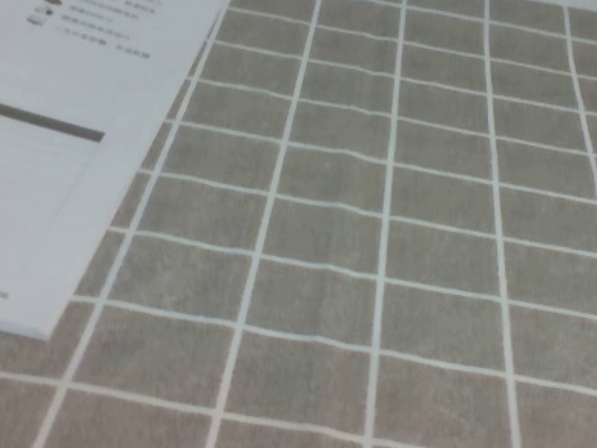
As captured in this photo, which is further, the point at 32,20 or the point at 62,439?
the point at 32,20

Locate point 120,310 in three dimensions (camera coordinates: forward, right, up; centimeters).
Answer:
(32.4, -6.1, -3.0)

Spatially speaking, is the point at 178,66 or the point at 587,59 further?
the point at 587,59

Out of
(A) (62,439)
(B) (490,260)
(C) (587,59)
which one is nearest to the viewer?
(A) (62,439)

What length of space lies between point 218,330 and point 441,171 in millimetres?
147

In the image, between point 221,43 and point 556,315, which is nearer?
point 556,315

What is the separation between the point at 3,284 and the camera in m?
0.323

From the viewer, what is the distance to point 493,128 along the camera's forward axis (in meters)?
0.456

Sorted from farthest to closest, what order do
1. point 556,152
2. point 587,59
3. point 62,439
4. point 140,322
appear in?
point 587,59 → point 556,152 → point 140,322 → point 62,439

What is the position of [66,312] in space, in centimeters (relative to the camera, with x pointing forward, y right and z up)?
(31.9, -7.8, -3.0)

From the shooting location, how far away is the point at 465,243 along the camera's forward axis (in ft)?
1.257

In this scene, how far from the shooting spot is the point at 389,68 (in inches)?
19.11

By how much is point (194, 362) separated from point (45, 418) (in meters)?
0.050

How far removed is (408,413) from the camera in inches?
12.11

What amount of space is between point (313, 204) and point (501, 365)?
4.13 inches

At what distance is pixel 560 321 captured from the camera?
355 millimetres

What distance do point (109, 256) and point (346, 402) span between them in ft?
0.341

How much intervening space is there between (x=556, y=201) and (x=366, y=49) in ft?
0.460

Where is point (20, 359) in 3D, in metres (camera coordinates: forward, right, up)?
(0.301, -0.088, -0.043)

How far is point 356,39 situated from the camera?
504mm

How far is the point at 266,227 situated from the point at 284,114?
0.085 metres

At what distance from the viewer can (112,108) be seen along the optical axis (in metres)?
0.415

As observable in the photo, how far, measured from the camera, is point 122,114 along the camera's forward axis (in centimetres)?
41.3
